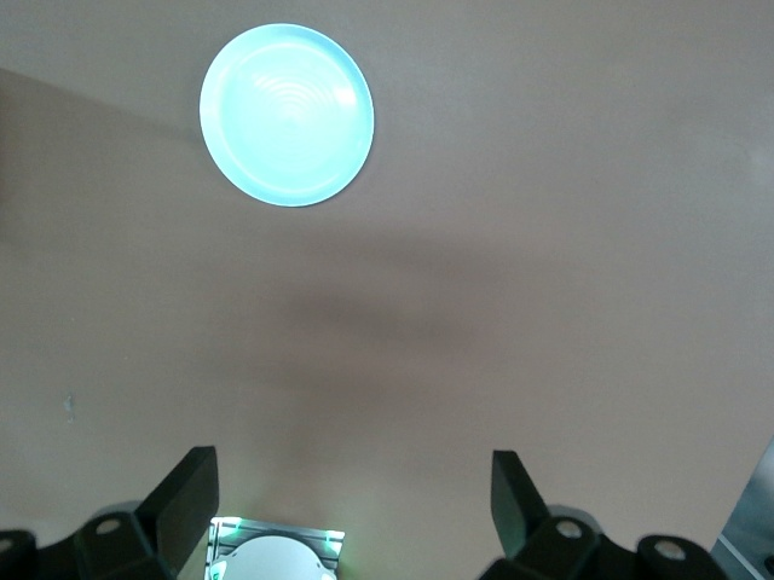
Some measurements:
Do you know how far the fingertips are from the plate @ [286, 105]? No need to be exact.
18 inches.
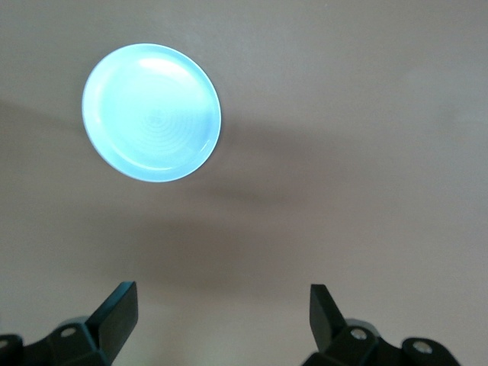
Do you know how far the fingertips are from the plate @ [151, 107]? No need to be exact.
13 inches.
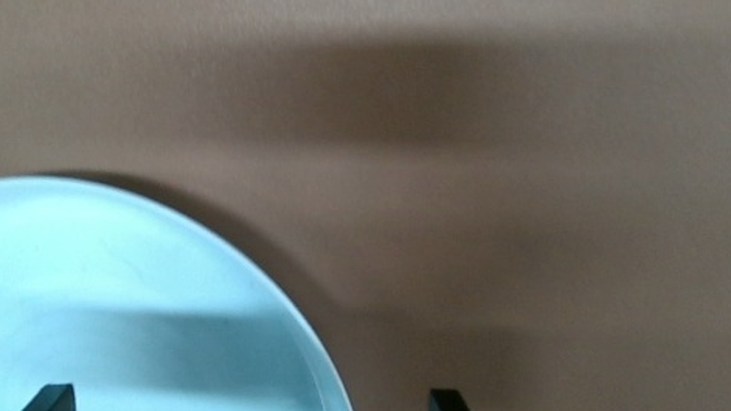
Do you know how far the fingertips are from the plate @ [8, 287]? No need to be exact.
4 inches.
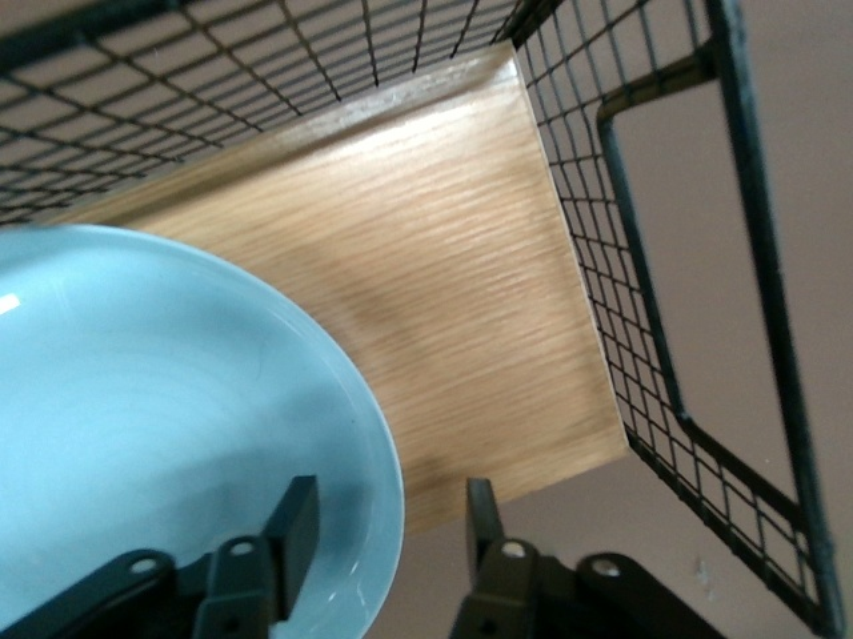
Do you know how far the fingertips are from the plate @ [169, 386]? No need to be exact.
3 inches.
